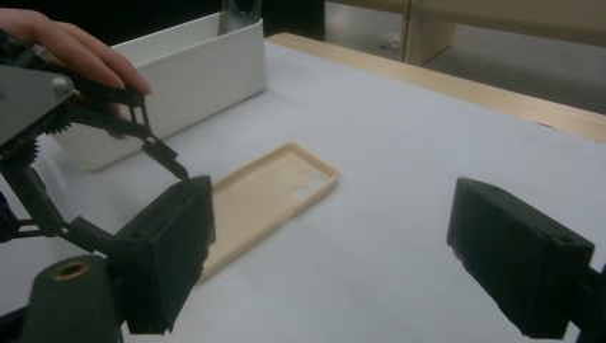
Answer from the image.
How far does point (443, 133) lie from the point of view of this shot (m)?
0.343 m, roughly.
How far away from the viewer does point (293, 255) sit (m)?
Maybe 0.249 m.
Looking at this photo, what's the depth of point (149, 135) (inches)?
9.0 in or so.
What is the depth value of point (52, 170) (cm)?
36.2 cm, roughly.
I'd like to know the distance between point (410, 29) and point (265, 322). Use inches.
73.5 in
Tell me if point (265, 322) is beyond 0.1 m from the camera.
yes
